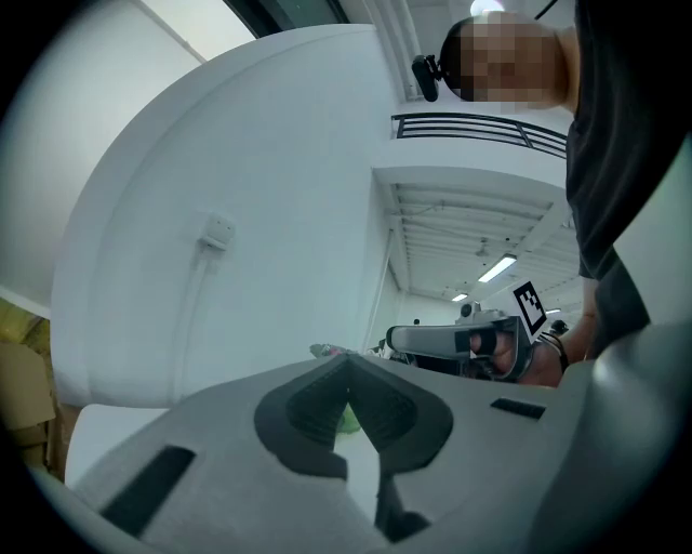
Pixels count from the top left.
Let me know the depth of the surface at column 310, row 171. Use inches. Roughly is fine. about 28 in
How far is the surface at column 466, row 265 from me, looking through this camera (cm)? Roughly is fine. about 295 cm
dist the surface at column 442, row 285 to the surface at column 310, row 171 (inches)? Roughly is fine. about 196 in
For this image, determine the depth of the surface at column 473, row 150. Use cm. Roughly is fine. about 98 cm
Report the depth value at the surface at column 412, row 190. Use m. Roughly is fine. about 1.74 m
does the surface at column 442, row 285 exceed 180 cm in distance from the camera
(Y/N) Y
